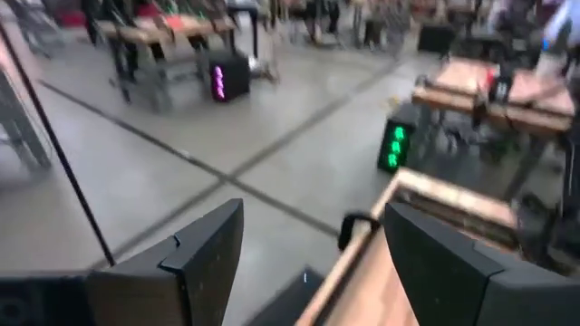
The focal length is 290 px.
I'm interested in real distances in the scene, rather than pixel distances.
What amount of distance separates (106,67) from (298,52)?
321.4 cm

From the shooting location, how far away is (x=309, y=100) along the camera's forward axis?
3.763 m

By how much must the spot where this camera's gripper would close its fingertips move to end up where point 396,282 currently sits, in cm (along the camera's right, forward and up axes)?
(22.1, 53.6, -23.8)

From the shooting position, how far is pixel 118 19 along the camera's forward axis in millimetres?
2908

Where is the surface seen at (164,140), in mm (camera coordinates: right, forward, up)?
(-1216, 2789, 238)

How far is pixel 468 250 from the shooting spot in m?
0.069

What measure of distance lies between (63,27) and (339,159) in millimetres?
5114

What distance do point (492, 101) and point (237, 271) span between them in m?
1.634

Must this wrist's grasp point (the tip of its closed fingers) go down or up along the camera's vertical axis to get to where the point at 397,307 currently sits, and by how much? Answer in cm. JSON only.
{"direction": "down", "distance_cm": 27.2}

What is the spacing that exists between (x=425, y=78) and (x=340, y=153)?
103.4cm

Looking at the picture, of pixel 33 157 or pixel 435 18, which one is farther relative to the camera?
pixel 435 18

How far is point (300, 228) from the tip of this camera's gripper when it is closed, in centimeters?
185.3

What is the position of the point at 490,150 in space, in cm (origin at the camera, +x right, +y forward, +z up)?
(171.0, 250.2, 12.9)

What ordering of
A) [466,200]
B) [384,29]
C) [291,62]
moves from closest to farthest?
1. [466,200]
2. [291,62]
3. [384,29]

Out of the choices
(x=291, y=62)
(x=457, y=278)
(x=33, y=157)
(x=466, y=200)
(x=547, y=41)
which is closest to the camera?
(x=457, y=278)

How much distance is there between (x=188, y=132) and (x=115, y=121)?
2.756 feet

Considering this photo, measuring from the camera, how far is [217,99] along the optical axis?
11.766ft

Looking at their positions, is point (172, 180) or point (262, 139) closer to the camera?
point (172, 180)

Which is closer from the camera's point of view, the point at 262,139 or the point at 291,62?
the point at 262,139

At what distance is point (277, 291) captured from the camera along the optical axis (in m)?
1.543

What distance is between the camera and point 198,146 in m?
2.736

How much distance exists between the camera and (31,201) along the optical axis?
204.2cm

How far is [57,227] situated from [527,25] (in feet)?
12.450

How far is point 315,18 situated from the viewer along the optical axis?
5630 mm

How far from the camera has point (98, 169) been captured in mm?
2386

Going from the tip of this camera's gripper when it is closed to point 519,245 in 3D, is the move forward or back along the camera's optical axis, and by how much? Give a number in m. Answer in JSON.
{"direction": "forward", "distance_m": 0.603}

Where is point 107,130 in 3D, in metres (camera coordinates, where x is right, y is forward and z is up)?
(-1.844, 2.908, 0.349)
